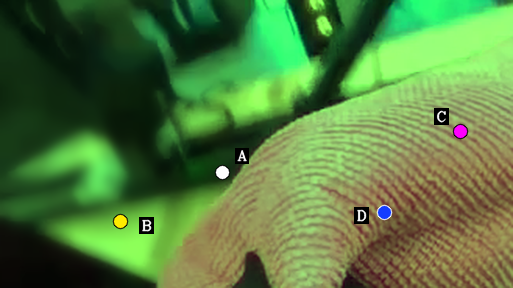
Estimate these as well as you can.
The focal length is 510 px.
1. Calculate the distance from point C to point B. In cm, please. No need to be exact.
42 centimeters
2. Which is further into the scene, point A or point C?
Point A
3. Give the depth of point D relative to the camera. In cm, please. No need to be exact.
10 centimeters
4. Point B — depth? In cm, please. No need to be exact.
48 centimeters
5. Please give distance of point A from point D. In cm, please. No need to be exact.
36 centimeters
